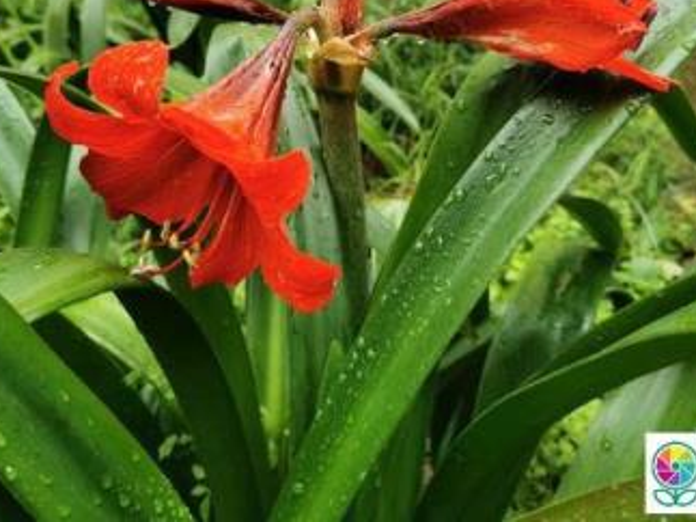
depth at the red amaryllis flower at (199, 165):
78.9 cm
the point at (492, 214) range from camera:
81.0 cm
distance from camera to the point at (324, 242):
87.6 cm
depth reading for the point at (539, 199):
80.6 cm
the point at (516, 158) distance to camera:
82.0 cm
the point at (492, 214)–the red amaryllis flower at (199, 165) distance:
14.5 cm
